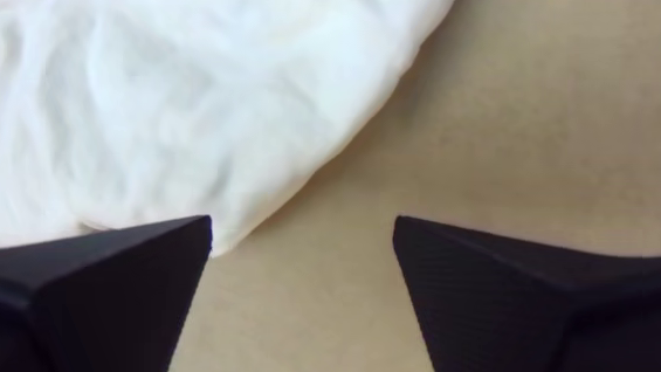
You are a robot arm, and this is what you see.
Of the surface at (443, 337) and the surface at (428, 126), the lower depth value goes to the surface at (443, 337).
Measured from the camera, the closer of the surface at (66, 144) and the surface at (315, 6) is the surface at (315, 6).
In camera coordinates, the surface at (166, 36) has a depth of 4.8 inches.
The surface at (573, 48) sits 4.8 inches from the camera.
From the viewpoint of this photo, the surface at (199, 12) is 4.6 inches away.
